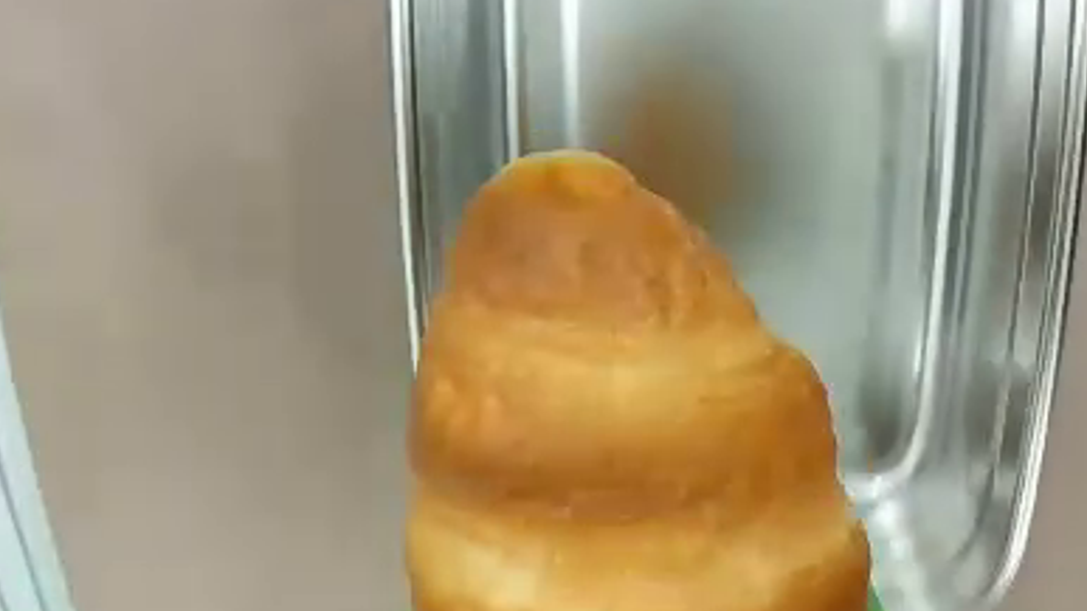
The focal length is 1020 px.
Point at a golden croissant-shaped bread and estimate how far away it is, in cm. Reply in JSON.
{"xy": [637, 547], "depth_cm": 9.6}
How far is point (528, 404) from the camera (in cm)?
9.7
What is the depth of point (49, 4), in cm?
22.7
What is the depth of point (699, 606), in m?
0.095
